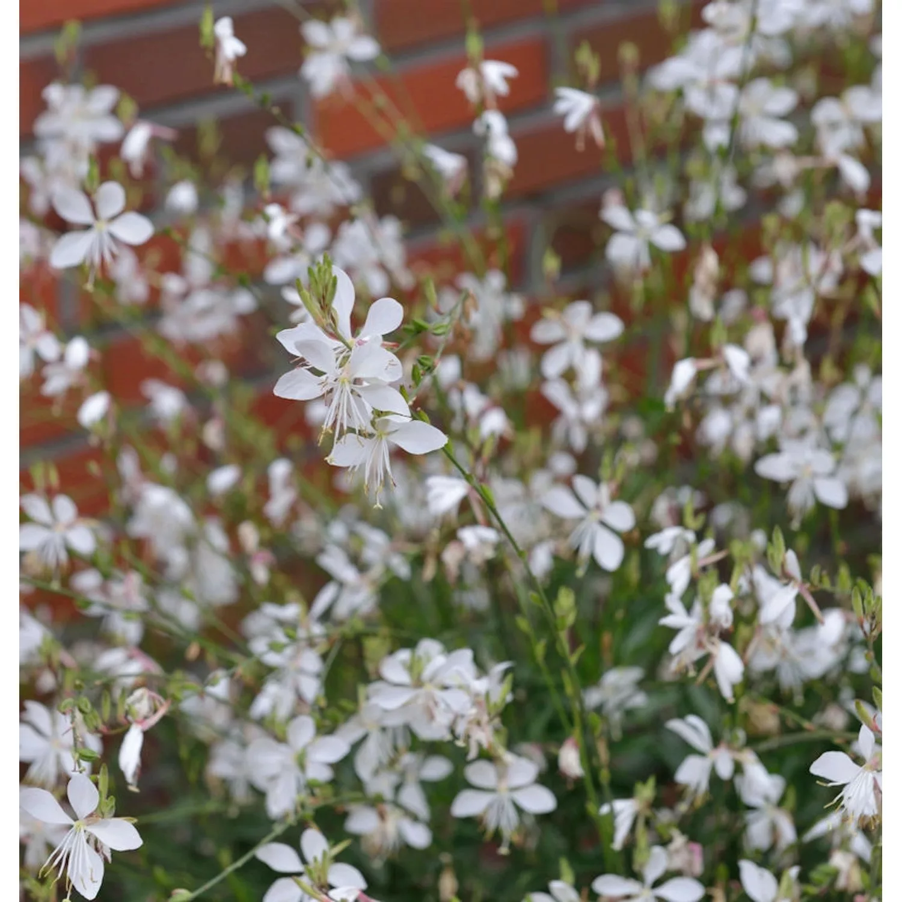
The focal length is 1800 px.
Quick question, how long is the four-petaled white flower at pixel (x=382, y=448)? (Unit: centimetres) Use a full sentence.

The actual length of the four-petaled white flower at pixel (x=382, y=448) is close to 2.8cm.

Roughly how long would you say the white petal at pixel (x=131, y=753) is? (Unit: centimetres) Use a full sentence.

The actual length of the white petal at pixel (x=131, y=753) is close to 1.8cm.

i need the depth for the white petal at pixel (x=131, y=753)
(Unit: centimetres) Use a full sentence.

The camera sees the white petal at pixel (x=131, y=753) at a depth of 52.6cm.

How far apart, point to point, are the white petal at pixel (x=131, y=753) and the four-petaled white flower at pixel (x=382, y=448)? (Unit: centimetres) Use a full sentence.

The white petal at pixel (x=131, y=753) and the four-petaled white flower at pixel (x=382, y=448) sit about 12.9cm from each other.

